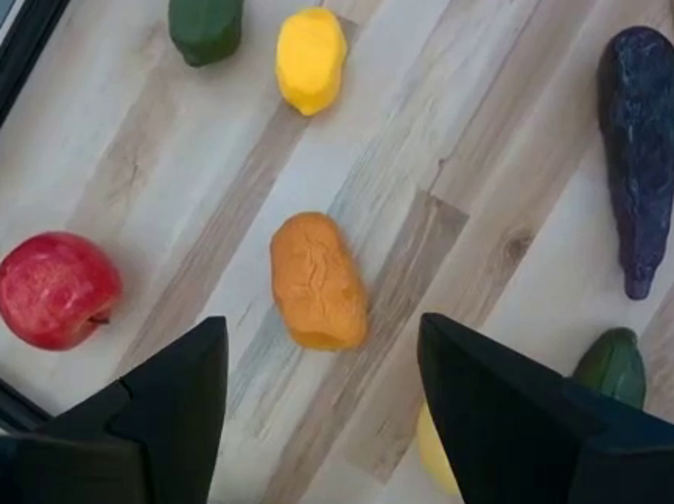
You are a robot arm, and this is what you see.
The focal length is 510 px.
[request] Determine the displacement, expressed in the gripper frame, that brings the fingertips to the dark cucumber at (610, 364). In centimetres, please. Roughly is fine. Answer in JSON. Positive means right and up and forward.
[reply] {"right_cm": 20, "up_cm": -12, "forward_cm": 17}
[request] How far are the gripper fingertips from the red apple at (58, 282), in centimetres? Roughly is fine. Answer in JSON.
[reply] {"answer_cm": 27}
